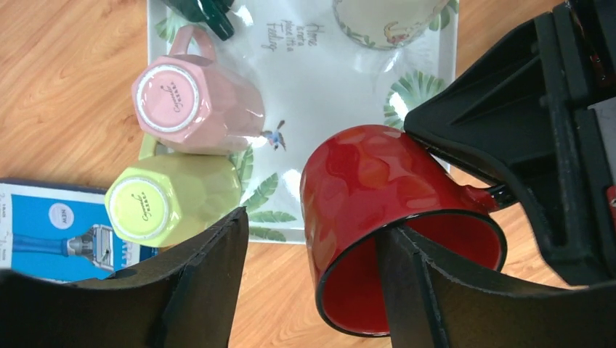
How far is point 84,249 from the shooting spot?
1.091 feet

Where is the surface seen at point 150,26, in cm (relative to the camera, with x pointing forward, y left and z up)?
(32.2, 16.9, 15.6)

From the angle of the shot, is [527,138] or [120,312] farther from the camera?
[527,138]

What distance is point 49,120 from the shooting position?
35.5 cm

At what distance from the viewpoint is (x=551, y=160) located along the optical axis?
0.337 ft

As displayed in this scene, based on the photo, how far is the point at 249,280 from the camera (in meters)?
0.35

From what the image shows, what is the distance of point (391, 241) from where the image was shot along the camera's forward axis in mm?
118

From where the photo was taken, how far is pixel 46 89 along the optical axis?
0.35 metres

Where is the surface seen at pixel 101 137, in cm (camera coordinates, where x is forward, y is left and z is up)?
(35.2, 24.0, 4.5)

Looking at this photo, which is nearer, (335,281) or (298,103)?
(335,281)

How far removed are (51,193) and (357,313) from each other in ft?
1.14

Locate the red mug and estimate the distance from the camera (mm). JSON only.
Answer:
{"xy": [370, 181], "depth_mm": 138}

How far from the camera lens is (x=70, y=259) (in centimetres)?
33.4

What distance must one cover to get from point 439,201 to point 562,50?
0.07 meters

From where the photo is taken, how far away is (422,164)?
0.15 meters

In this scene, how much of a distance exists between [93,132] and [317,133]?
0.26 m

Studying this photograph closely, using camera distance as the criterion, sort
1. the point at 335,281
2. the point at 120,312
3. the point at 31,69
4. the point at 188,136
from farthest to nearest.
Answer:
1. the point at 31,69
2. the point at 188,136
3. the point at 335,281
4. the point at 120,312

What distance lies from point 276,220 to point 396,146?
209 mm
